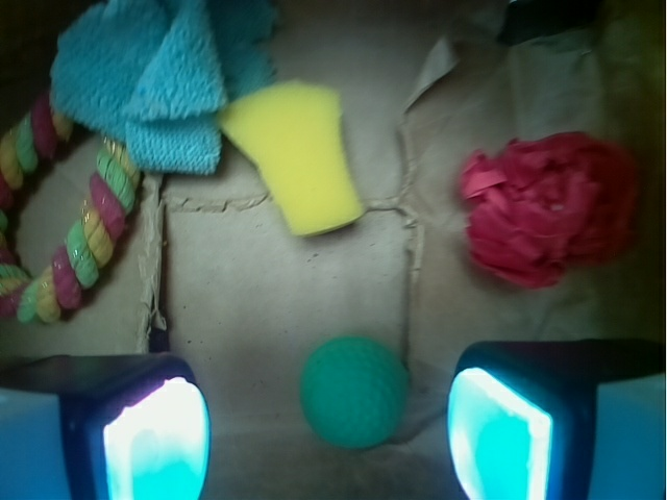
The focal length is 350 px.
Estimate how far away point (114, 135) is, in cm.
12.0
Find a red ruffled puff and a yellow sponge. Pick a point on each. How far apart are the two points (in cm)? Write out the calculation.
Red ruffled puff: at (547, 208), depth ≈ 10.3 cm
Yellow sponge: at (297, 156), depth ≈ 11.9 cm
Difference in the image plane ≈ 8.1 cm
Depth difference = 11.9 − 10.3 = 1.6 cm
Distance = √(difference in the image plane² + depth difference²) = √(8.1² + 1.6²) = 8.3 cm
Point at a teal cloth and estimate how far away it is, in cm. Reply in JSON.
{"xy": [157, 84], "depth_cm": 10.2}
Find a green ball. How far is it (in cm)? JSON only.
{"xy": [354, 392], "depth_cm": 11.5}
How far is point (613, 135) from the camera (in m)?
0.111
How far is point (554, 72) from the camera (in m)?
0.126
